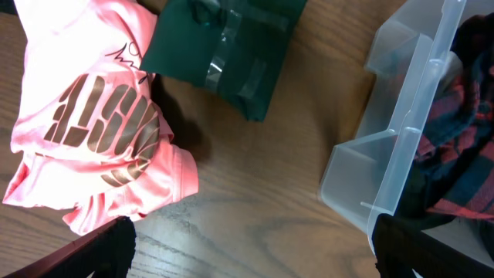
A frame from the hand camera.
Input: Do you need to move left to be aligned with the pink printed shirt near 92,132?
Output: Yes.
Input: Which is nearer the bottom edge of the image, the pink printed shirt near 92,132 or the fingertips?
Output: The fingertips.
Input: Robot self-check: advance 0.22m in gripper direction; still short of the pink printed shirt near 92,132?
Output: No.
